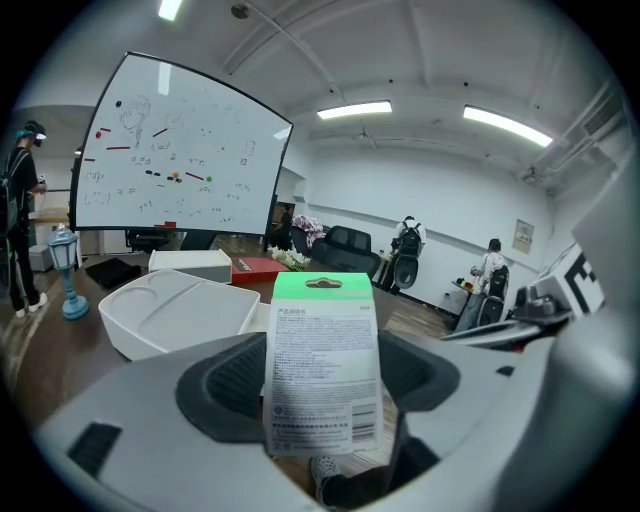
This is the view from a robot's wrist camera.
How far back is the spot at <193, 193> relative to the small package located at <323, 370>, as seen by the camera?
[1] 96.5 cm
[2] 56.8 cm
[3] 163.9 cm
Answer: [2] 56.8 cm
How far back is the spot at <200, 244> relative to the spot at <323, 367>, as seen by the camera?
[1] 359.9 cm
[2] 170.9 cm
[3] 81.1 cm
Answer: [3] 81.1 cm
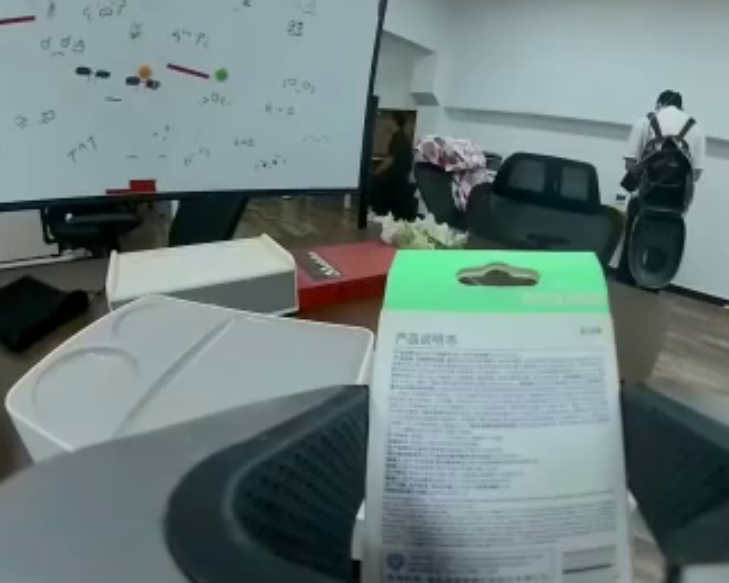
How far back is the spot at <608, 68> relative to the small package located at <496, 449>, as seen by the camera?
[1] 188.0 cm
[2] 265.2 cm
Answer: [1] 188.0 cm
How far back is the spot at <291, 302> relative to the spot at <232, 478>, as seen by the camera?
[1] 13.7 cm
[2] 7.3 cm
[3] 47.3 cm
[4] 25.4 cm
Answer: [3] 47.3 cm
